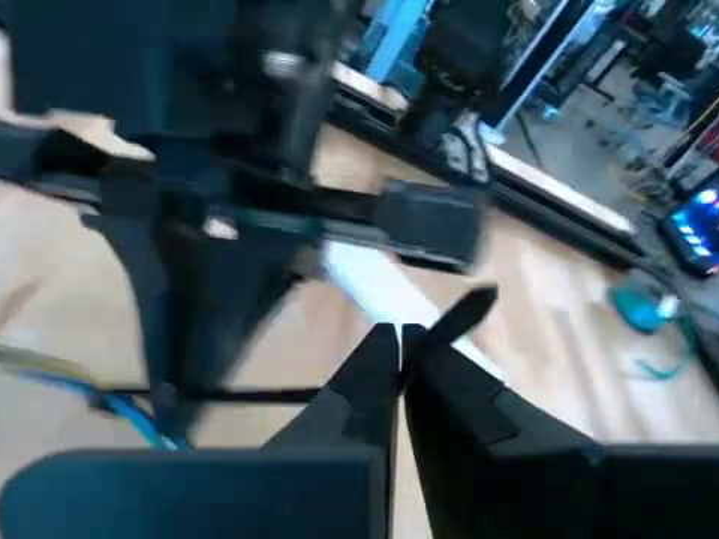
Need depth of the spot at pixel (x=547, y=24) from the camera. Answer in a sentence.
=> Measured from the camera, the spot at pixel (x=547, y=24) is 267.1 centimetres away.
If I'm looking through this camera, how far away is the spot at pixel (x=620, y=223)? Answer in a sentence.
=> The camera sees the spot at pixel (x=620, y=223) at a depth of 71.2 centimetres.
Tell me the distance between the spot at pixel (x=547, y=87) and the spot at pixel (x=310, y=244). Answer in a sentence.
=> In the real scene, the spot at pixel (x=547, y=87) and the spot at pixel (x=310, y=244) are separated by 394.3 centimetres, point to point.
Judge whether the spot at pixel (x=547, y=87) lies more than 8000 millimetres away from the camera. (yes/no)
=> no
